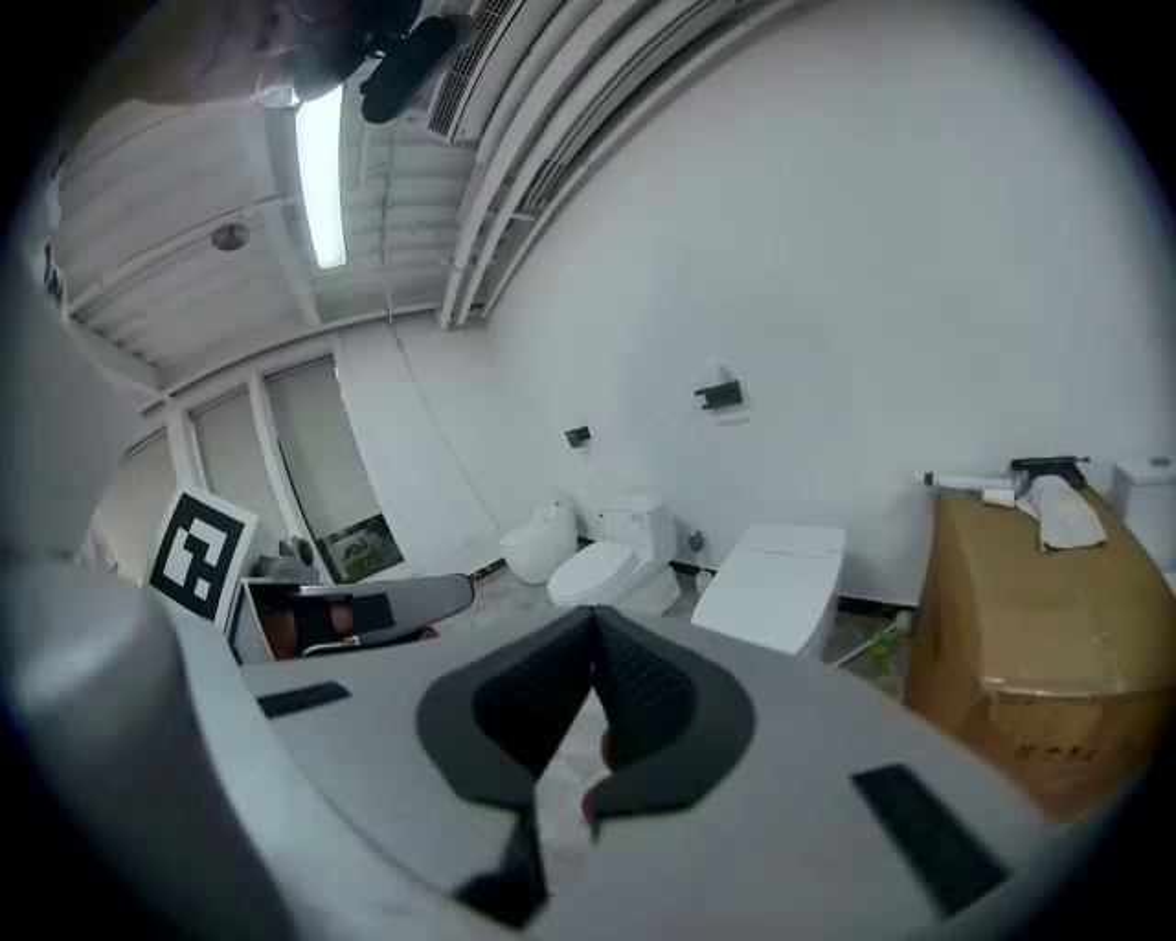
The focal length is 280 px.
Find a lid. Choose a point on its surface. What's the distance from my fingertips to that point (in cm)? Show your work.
Where the fingertips would meet: at (577, 605), depth ≈ 10.7 cm
Lid: at (598, 566), depth ≈ 132.0 cm
Forward = object depth - fingertip depth = 132.0 - 10.7 = 121.3 cm
Right of the fingertips ≈ 2.3 cm
Down from the fingertips ≈ 40.1 cm
Distance = sqrt(forward^2 + right^2 + down^2) = sqrt(121.3^2 + 2.3^2 + 40.1^2) = 127.8 cm
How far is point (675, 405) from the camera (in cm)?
135.4
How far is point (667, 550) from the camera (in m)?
1.414
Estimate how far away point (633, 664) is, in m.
0.079
